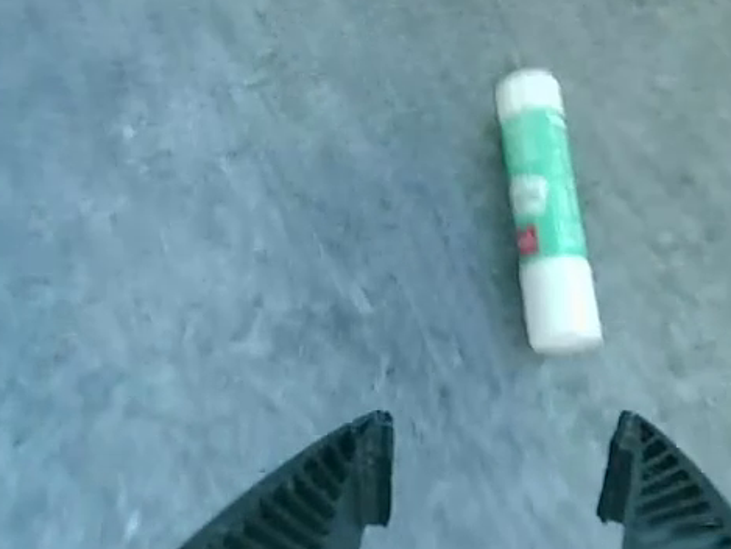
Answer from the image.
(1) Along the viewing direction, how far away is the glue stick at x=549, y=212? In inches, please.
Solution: 8.0 inches
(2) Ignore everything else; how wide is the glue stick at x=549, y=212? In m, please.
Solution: 0.019 meters
